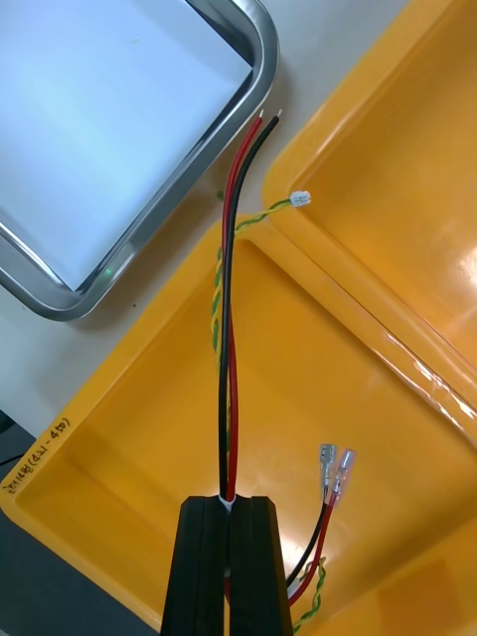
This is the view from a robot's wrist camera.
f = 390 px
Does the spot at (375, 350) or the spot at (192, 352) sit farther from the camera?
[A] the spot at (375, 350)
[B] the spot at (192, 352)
[B]
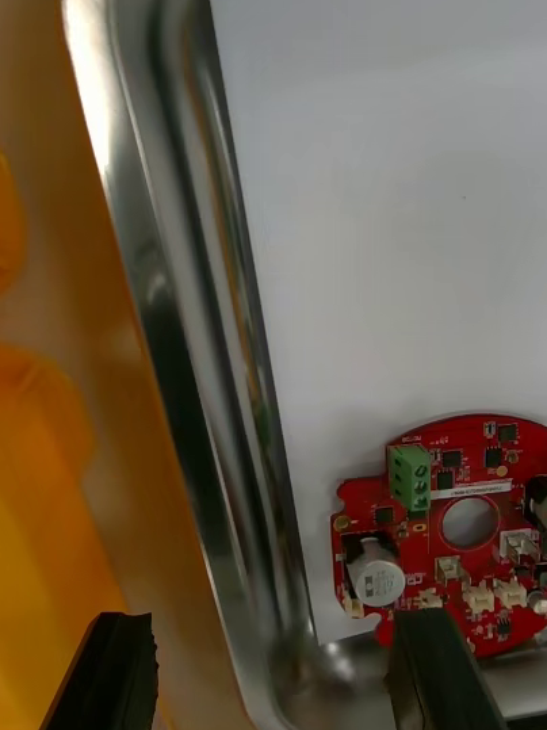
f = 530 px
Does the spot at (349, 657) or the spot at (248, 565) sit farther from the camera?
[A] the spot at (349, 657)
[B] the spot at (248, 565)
[A]
